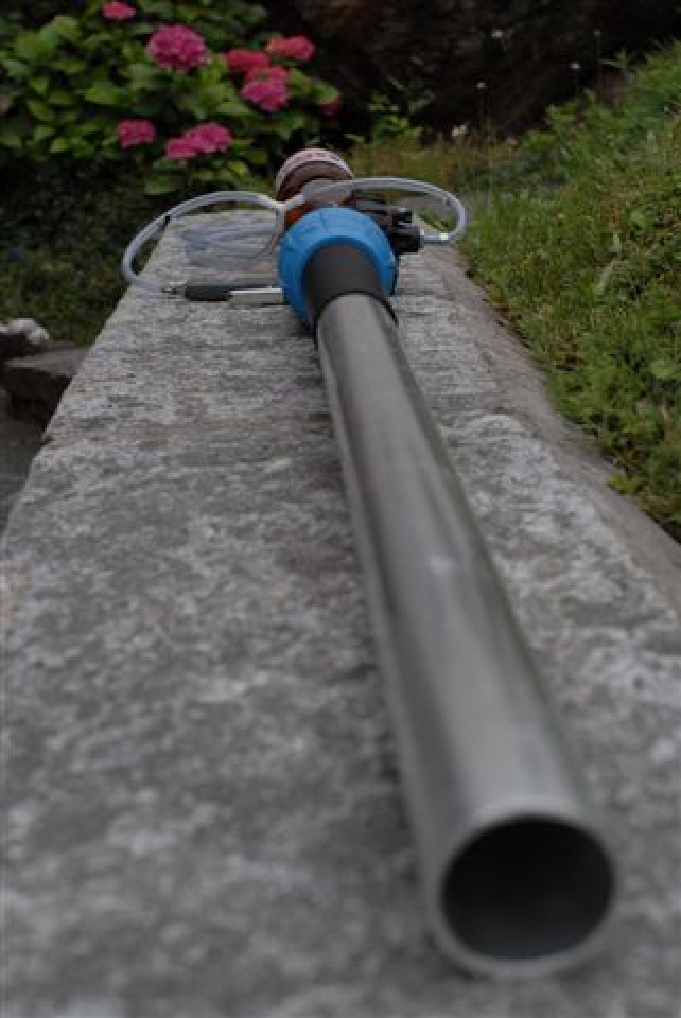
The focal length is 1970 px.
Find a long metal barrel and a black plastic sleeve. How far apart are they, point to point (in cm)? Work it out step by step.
Long metal barrel: at (457, 681), depth ≈ 87.4 cm
Black plastic sleeve: at (340, 278), depth ≈ 129.8 cm
Offset across the image ≈ 23.4 cm
Depth offset = 129.8 - 87.4 = 42.4 cm
Straight-line distance = √(offset across the image² + depth offset²) = √(23.4² + 42.4²) = 48.4 cm
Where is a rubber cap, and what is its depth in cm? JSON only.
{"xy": [327, 236], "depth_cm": 134.1}
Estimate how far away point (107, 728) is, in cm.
96.4
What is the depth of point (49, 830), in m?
0.911
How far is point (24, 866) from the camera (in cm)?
89.6
